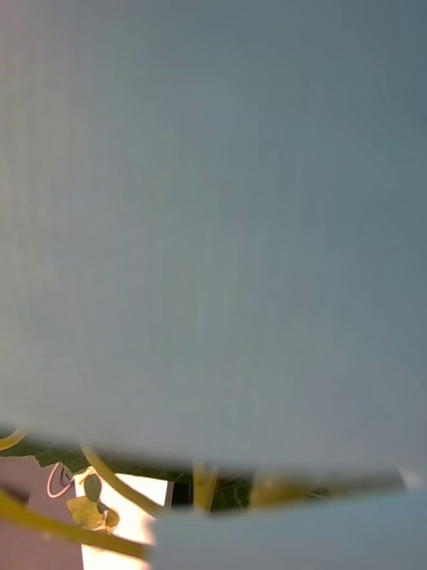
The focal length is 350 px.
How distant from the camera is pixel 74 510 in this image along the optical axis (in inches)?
21.94

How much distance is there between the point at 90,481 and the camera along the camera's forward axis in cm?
58.3

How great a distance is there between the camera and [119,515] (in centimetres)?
52.3
